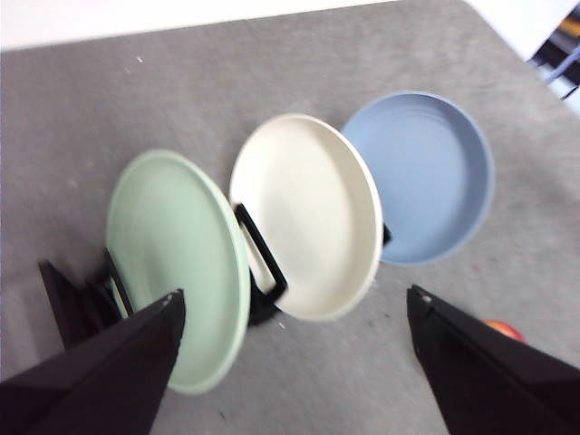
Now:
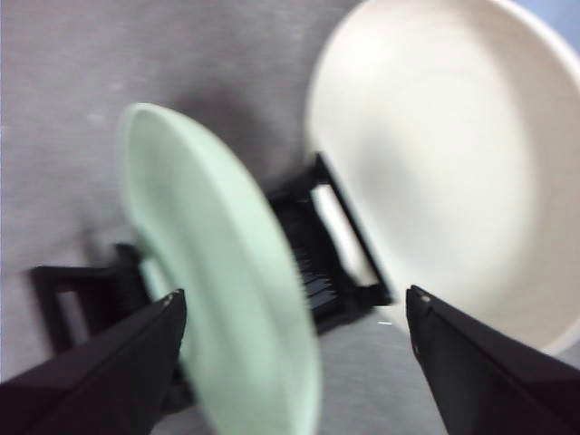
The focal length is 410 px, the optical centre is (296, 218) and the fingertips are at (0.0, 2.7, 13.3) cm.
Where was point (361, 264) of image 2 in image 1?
[264, 277]
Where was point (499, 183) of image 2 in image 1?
[336, 215]
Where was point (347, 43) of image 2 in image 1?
[255, 145]
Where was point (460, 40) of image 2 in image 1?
[311, 144]
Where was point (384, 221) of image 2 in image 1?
[278, 249]
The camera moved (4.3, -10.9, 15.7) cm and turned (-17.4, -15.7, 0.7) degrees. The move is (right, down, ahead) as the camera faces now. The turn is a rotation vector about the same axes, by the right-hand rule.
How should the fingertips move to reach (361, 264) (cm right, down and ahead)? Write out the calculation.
In image 1: (264, 277)
Lens distortion: small
Without the rotation = (264, 277) rotated by (17.4, 15.7, -0.7) degrees = (378, 150)
Disparity in y = 150 - 264 = -114 px
Pixels from centre = 150 - 218 = -68 px
Depth = (focal length · move down - pixels from centre · move ahead) / disparity = (410 · (-10.9) - (-68) · 15.7) / (-114) = (-4469 - (-1067.6)) / (-114) = -3401.4 / (-114) = 29.8 cm
Right of the camera = (x - centre x) · depth / focal length = (361 - 296) · 29.8 / 410 = 4.7 cm
Down from the camera = (y - centre y) · depth / focal length = (264 - 218) · 29.8 / 410 = 3.3 cm
From the fingertips = (right, down, depth) - fingertips = (4.7, 3.3, 29.8) - (0.0, 2.7, 13.3) = (4.7, 0.6, 16.5) cm
Is that point where the fingertips would close? no
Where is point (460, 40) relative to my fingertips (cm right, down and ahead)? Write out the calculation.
In image 1: (311, 144)
Lens distortion: small
Without the rotation = (311, 144) rotated by (17.4, 15.7, -0.7) degrees = (435, -7)
Disparity in y = -7 - 40 = -47 px
Pixels from centre = -7 - 218 = -225 px
Depth = (focal length · move down - pixels from centre · move ahead) / disparity = (410 · (-10.9) - (-225) · 15.7) / (-47) = (-4469 - (-3532.5)) / (-47) = -936.5 / (-47) = 19.9 cm
Right of the camera = (x - centre x) · depth / focal length = (460 - 296) · 19.9 / 410 = 8.0 cm
Down from the camera = (y - centre y) · depth / focal length = (40 - 218) · 19.9 / 410 = -8.6 cm
From the fingertips = (right, down, depth) - fingertips = (8.0, -8.6, 19.9) - (0.0, 2.7, 13.3) = (8.0, -11.3, 6.6) cm
Is that point where the fingertips would close? no
